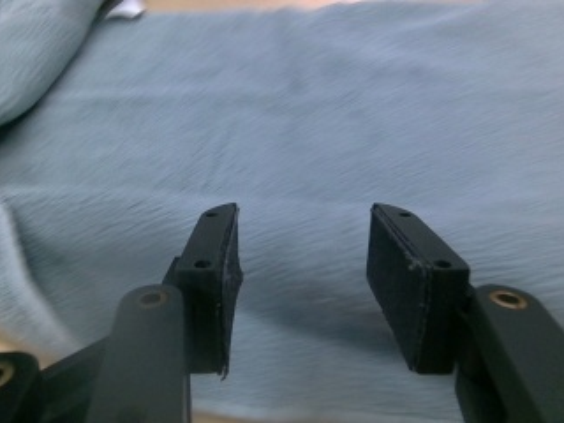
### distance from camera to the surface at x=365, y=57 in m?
0.268 m

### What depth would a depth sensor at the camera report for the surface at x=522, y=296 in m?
0.067 m

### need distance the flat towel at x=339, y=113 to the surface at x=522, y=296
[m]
0.189 m

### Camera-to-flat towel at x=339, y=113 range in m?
0.240 m

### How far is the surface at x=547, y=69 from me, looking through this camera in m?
0.244 m

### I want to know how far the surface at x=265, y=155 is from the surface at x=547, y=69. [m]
0.186 m

